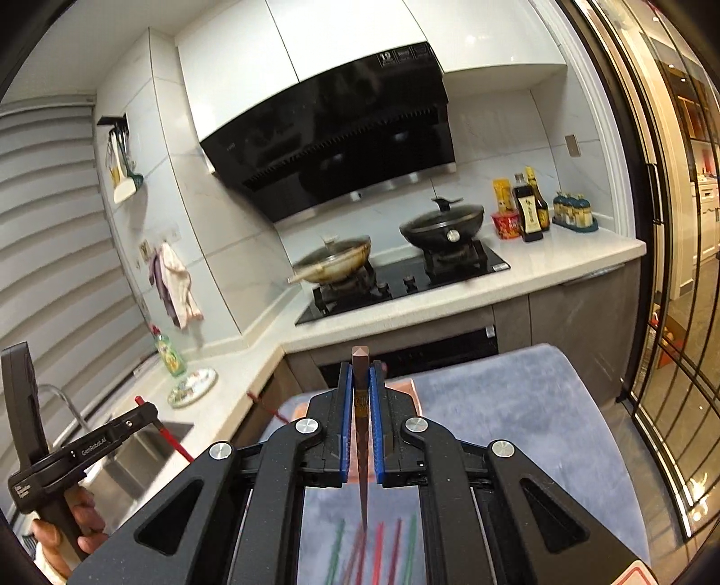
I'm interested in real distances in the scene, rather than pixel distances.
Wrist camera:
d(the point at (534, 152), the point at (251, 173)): 50 inches.
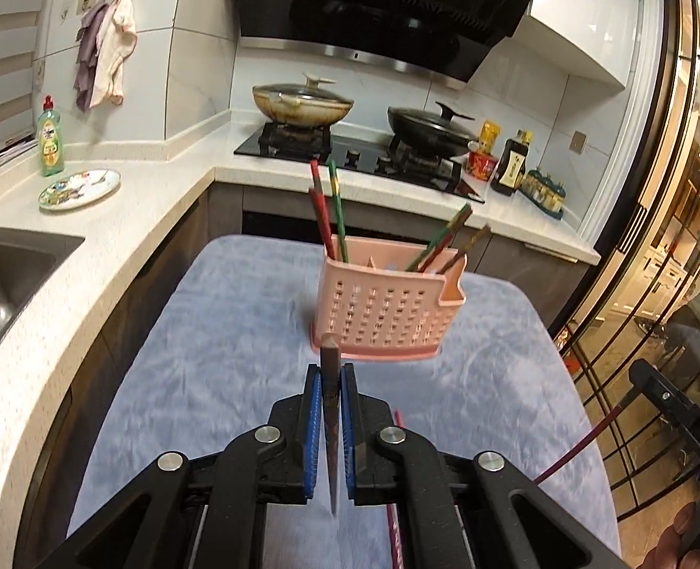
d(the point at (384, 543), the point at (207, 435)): 8 inches.
